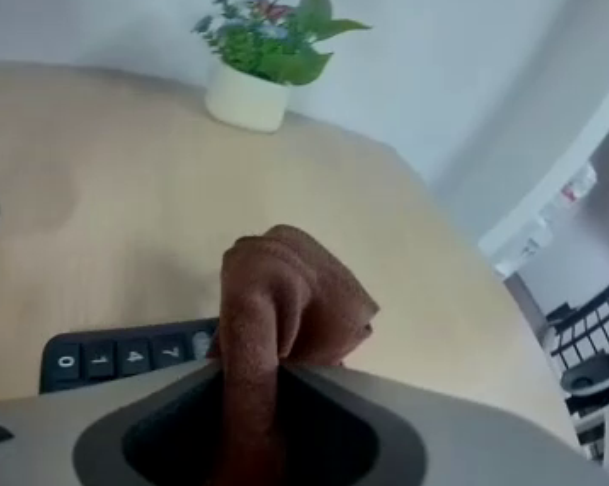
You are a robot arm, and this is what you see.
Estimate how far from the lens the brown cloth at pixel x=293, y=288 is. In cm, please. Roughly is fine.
11 cm

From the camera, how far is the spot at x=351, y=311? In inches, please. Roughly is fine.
5 in

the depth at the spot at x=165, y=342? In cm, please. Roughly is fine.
11 cm

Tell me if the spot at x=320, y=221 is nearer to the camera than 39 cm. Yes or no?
Yes

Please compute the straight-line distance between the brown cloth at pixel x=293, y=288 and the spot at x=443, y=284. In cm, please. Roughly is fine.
30 cm

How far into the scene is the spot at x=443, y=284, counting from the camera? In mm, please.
333 mm

